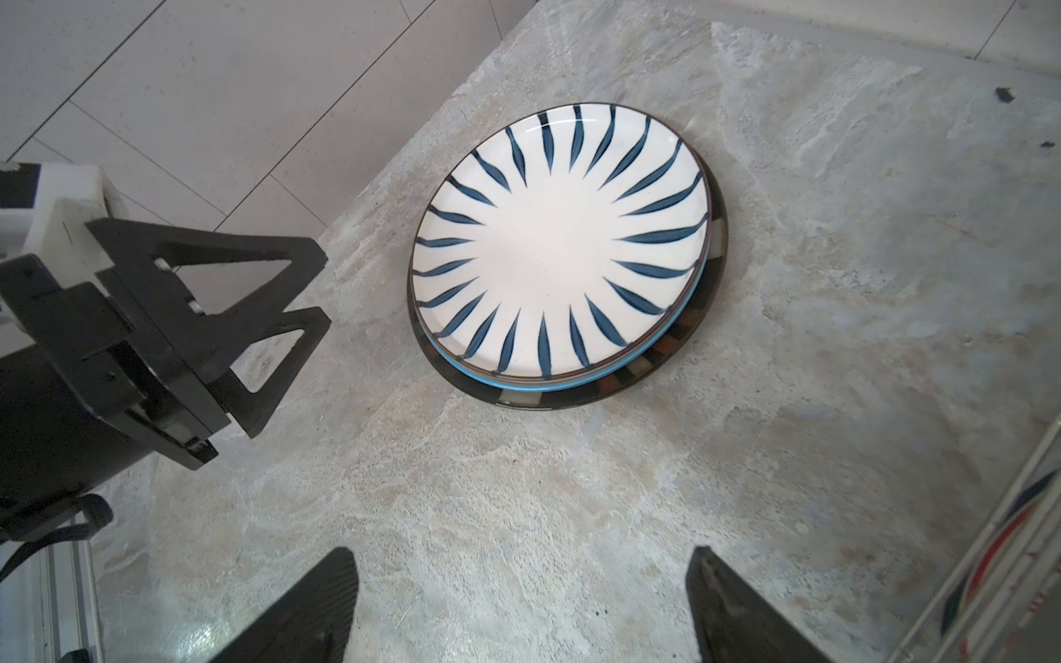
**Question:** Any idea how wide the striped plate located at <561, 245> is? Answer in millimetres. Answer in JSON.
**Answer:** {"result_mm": 200}

